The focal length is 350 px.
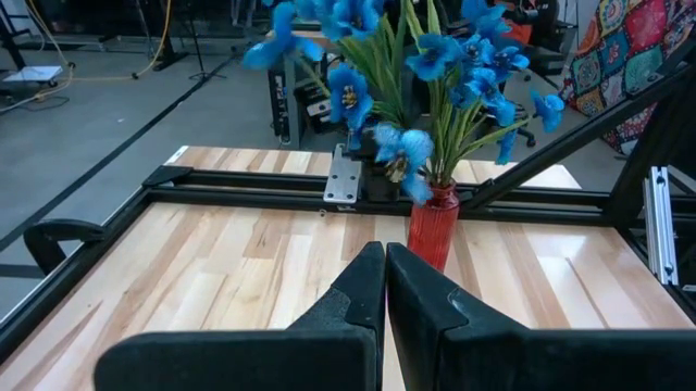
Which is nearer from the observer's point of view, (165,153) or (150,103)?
(165,153)

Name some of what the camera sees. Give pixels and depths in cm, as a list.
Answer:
- red vase (434, 224): 38.1 cm

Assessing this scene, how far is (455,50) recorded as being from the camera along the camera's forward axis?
28.5 centimetres

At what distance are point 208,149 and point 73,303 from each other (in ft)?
1.228

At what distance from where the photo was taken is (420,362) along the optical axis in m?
0.070

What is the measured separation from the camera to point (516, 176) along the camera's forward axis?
1.611 feet

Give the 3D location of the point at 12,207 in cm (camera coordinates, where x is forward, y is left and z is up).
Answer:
(186.1, 180.9, -4.8)

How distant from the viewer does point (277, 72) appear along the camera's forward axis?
2.307m

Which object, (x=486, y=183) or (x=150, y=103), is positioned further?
(x=150, y=103)

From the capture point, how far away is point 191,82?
138.36 inches

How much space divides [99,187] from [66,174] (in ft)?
1.002

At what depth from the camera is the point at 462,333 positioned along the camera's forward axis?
55 millimetres

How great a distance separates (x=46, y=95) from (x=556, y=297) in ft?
13.495

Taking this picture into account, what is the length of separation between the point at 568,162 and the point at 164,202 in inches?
97.85

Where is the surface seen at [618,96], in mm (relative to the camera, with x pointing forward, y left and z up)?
(2480, -1899, 733)

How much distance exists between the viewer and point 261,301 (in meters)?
0.407

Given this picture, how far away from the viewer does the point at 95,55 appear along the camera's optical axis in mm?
4114

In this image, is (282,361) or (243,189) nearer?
(282,361)
